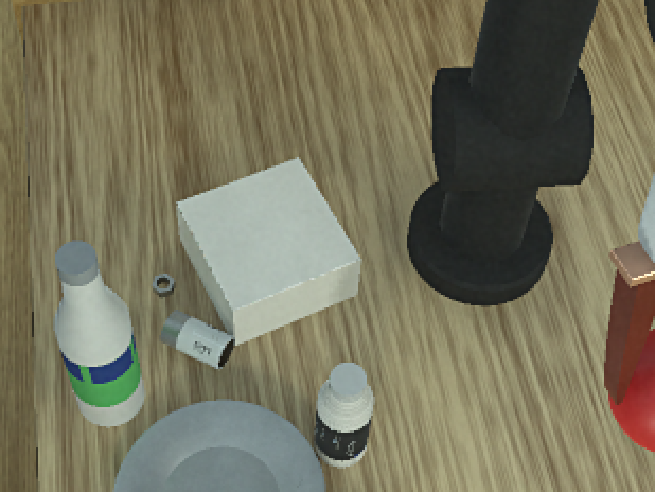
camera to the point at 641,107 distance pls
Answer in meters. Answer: Approximately 1.26m.
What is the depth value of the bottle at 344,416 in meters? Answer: I'd estimate 0.94m.
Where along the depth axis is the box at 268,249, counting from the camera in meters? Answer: 1.06m.
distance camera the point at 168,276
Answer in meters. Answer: The depth is 1.10m.
